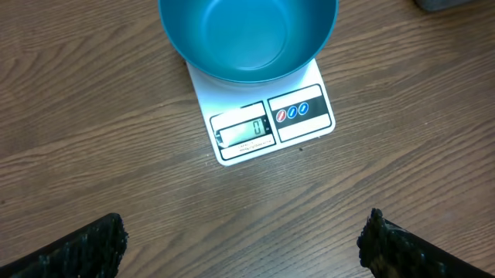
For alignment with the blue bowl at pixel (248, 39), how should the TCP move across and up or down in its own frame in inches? right: 0.0; up: 1.9
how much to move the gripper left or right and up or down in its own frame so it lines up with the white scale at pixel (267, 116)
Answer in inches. right: 0.9; down: 1.4
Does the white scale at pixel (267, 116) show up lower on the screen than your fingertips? no
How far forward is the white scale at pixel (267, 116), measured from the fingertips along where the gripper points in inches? 8.4
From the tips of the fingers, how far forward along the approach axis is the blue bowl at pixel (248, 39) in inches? 9.7
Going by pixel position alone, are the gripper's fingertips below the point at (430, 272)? no
